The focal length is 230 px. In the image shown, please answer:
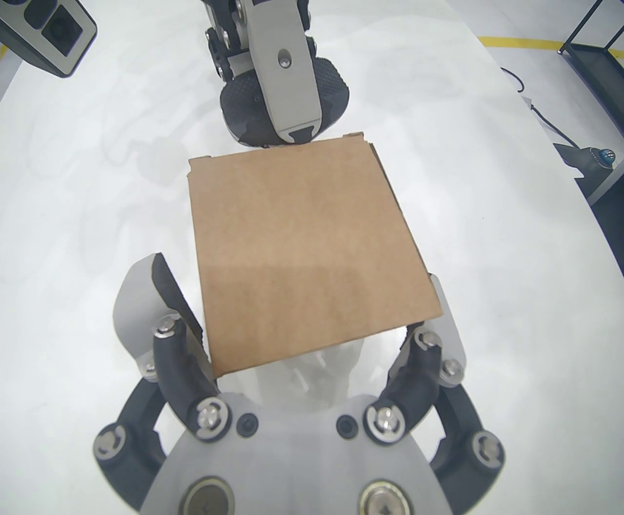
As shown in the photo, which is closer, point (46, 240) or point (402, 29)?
point (46, 240)

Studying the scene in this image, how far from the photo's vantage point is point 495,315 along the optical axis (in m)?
0.16

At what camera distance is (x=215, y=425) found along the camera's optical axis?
5.5 cm

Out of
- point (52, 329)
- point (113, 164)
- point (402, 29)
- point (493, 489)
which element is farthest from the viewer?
point (402, 29)

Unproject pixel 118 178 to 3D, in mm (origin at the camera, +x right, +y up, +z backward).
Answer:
(-153, 70, -190)

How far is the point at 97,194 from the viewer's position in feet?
0.61

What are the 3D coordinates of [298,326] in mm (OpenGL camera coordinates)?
(0, -22, -78)

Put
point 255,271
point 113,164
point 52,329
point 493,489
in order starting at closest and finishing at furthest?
point 255,271
point 493,489
point 52,329
point 113,164

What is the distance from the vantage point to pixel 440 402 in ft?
0.25

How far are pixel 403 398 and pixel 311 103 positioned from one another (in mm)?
108

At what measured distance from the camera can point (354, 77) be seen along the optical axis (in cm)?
23.7

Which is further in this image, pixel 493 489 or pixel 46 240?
pixel 46 240

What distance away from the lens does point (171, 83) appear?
0.23m

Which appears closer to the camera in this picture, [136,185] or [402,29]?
[136,185]

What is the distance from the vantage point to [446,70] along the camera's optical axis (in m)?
0.25

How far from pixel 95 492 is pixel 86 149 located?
0.864ft

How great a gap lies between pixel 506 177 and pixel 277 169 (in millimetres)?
224

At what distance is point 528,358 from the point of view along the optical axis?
14.9 centimetres

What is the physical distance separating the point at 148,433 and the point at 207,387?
0.03 metres

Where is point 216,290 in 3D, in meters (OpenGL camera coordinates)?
(-0.029, -0.010, -0.082)

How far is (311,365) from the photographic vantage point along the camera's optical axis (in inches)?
5.73

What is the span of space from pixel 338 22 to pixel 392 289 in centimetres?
36.1

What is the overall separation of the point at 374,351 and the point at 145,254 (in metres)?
0.17
